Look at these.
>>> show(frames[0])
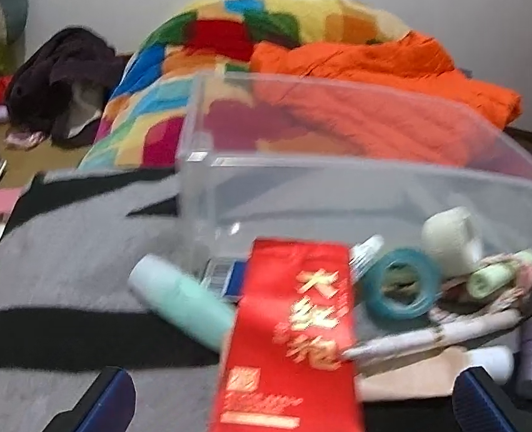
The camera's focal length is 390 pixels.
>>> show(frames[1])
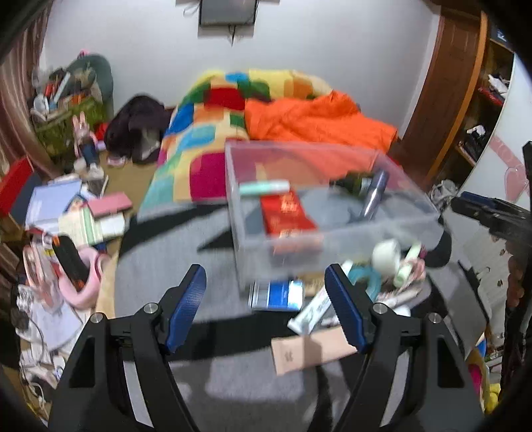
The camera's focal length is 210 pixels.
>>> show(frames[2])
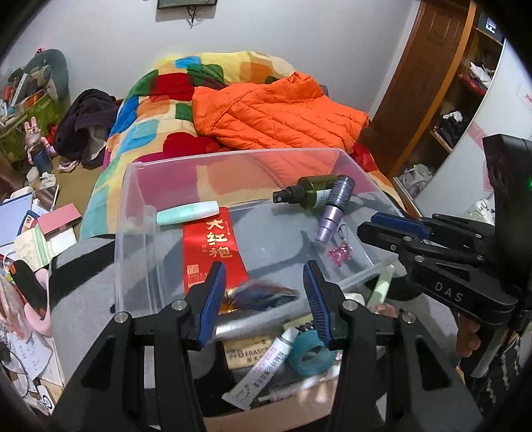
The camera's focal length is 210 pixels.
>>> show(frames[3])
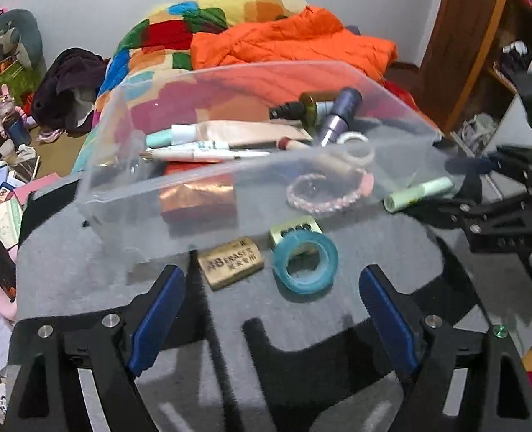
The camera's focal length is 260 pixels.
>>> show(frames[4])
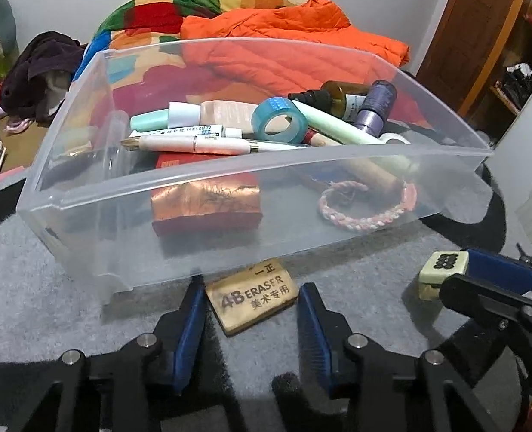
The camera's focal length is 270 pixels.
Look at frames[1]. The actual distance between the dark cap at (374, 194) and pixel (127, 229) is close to 34.5 cm.
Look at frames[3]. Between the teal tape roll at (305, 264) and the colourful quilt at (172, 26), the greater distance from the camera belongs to the colourful quilt.
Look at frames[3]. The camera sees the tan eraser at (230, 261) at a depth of 16.6 cm.
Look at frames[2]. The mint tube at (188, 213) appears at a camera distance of 20.8 cm.
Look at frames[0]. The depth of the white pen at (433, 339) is 16.8 cm.
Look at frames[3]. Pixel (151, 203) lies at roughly 12.8 cm from the camera.
